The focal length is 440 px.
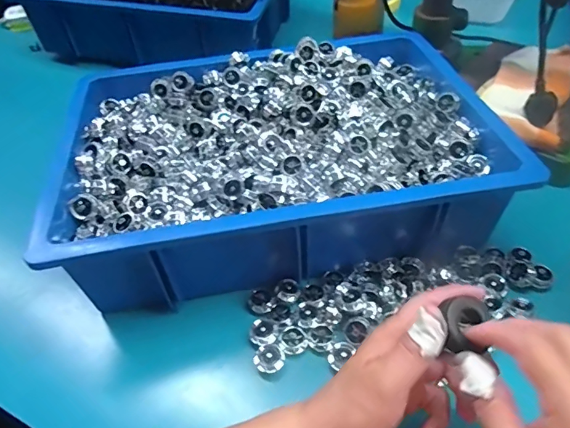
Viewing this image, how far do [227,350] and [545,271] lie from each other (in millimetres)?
326

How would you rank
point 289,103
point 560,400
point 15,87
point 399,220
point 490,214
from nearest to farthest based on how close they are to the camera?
point 560,400, point 399,220, point 490,214, point 289,103, point 15,87

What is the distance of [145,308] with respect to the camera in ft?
1.438

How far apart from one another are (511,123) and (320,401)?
0.417 m

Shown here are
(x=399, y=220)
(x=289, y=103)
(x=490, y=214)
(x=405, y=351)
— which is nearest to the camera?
(x=405, y=351)

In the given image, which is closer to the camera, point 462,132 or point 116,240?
point 116,240

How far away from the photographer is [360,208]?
1.202 ft

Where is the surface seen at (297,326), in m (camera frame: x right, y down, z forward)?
(0.011, 0.104, 0.404)

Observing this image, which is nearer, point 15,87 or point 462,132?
point 462,132

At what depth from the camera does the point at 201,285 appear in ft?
1.387

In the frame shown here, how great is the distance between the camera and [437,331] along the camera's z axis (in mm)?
272

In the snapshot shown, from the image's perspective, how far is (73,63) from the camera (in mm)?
868

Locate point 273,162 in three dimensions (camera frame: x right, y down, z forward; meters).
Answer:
(-0.012, -0.052, 0.444)

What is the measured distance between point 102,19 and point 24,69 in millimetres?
293

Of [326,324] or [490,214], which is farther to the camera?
[490,214]

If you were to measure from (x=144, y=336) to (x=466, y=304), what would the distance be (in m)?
0.324

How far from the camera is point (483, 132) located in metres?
0.465

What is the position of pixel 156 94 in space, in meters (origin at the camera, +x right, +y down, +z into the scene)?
(-0.164, -0.152, 0.558)

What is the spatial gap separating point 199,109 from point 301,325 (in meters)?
0.291

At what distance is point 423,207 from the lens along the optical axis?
385 millimetres

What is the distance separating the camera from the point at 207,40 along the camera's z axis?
2.668 ft

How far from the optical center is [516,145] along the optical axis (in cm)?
44.9

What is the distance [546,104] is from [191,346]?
1.605 feet
